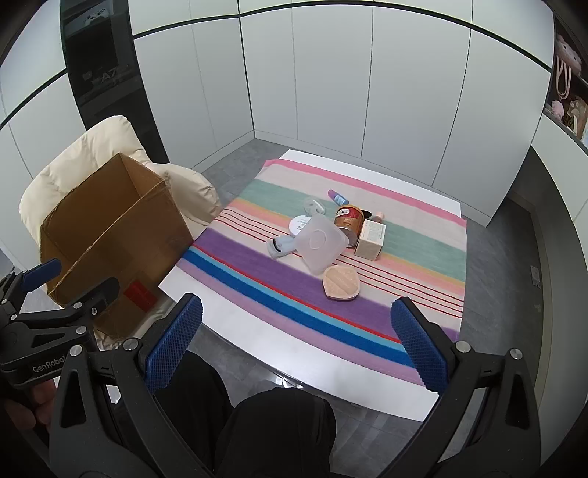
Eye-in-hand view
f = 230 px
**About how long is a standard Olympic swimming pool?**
50 metres

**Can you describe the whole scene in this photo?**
A white table with a colourful striped cloth stands on a grey floor, with a small group of objects near its middle, including a jar and a pale square container. A large open cardboard box rests on a cream padded chair to the left, and white cabinets line the back of the room. Black gripper parts with dark blue pads reach in from the bottom and left, and someone's dark-clothed legs show at the bottom.

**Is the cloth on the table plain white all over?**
No, it has stripes in many colours.

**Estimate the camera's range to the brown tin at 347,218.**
0.409 meters

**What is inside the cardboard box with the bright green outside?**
The box is brown, and it looks empty.

